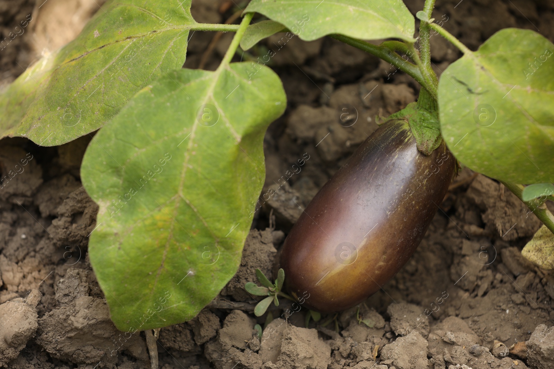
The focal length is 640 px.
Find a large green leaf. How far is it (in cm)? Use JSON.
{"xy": [178, 191], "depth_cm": 34.0}
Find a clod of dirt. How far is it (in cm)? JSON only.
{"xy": [502, 210], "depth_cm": 43.8}
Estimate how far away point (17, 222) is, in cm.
44.6
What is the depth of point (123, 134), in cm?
34.3
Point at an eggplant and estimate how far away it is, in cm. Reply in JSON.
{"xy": [366, 220], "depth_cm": 38.6}
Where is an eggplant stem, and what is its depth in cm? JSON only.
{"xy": [387, 57], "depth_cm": 39.8}
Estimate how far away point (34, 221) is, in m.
0.447
